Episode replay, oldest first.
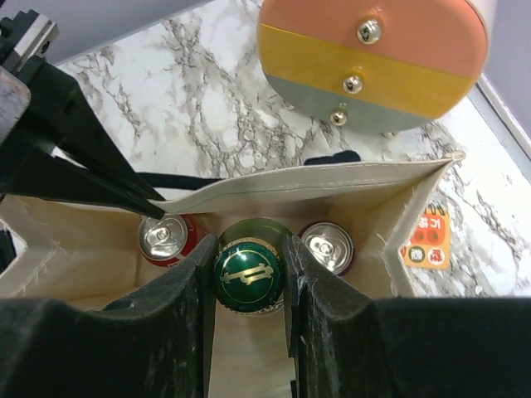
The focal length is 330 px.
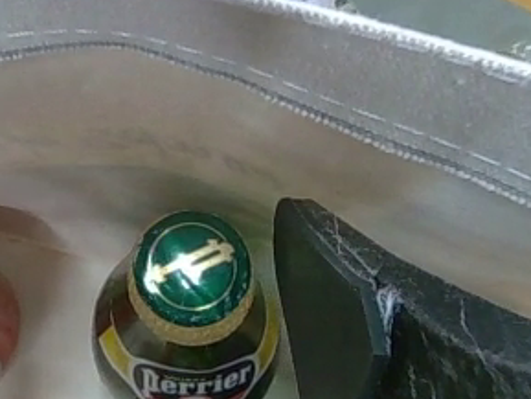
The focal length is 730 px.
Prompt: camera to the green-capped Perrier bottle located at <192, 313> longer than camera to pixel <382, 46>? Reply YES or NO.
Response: YES.

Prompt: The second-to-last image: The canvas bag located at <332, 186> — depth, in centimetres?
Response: The canvas bag located at <332, 186> sits about 23.0 centimeters away.

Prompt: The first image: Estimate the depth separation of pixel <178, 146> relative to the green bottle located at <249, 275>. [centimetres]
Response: Pixel <178, 146> sits 39.6 centimeters further back.

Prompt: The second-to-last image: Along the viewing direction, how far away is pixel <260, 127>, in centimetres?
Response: Pixel <260, 127> sits about 49.3 centimeters away.

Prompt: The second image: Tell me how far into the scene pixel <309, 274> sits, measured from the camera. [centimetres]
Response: The depth is 12.5 centimeters.

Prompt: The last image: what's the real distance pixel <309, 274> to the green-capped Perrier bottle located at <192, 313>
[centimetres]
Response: Best guess: 3.6 centimeters.

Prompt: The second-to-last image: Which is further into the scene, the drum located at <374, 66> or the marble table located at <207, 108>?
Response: The marble table is more distant.

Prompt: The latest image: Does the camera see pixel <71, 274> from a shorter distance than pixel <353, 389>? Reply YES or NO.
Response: NO.

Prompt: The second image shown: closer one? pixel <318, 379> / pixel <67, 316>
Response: That's pixel <318, 379>.

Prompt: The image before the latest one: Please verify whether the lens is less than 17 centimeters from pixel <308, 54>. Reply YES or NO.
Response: NO.

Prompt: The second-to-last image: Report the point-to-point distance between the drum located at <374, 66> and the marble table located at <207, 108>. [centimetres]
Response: 26.7 centimeters or so.

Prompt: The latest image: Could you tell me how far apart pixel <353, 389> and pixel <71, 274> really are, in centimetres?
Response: That's roughly 24.8 centimeters.

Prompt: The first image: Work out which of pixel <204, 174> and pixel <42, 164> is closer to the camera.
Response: It's pixel <42, 164>.

